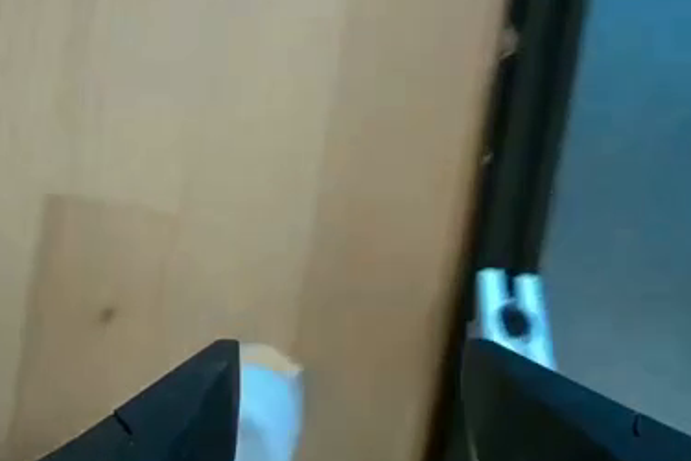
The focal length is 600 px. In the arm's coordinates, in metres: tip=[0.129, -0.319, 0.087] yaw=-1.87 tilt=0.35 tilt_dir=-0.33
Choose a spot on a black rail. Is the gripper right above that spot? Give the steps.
Black rail: at (507, 205)
Spot straight below the gripper: (321, 321)
Error right in the image: about 0.061 m
Error up in the image: about 0.039 m
Image right, in the arm's axes = (cos(yaw), sin(yaw)) = (cos(-1.87), sin(-1.87)) = (-0.295, -0.956)
Image up, in the arm's axes = (-sin(yaw), cos(yaw)) = (0.956, -0.295)
Move = error right * image right + error up * image up = 0.061 * (-0.295, -0.956) + 0.039 * (0.956, -0.295) = (0.019, -0.070) m
Goal = tip + move = (0.129, -0.319) + (0.019, -0.070) = (0.148, -0.389) m
Length of the move = sqrt(0.019^2 + (-0.070)^2) = 0.073 m
Lined up (within 0.02 m)? 0.073 >= 0.02, so no
